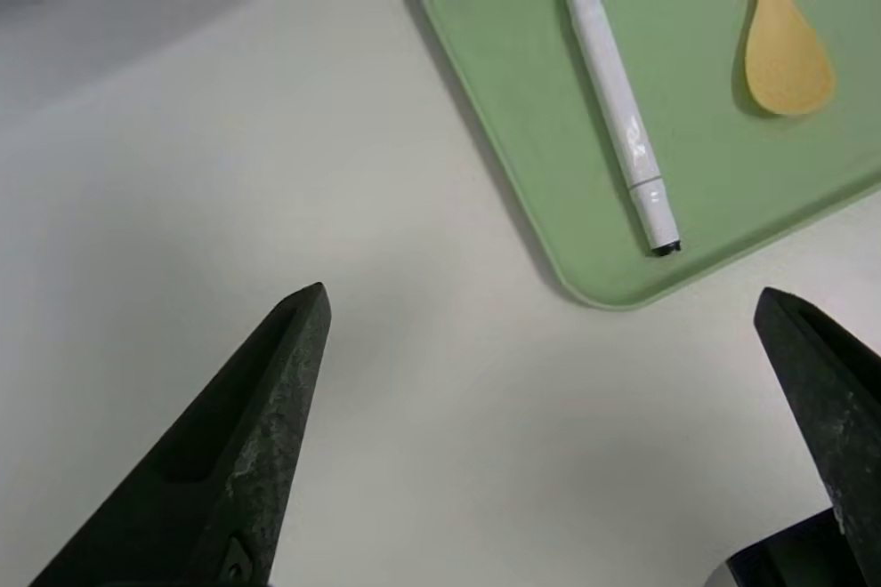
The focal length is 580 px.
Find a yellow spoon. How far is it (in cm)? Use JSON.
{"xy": [789, 72], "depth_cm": 28.1}
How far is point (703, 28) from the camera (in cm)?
28.6
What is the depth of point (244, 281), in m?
0.297
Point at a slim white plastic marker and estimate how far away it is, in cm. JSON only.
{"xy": [607, 65], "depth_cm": 27.5}
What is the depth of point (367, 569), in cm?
30.1
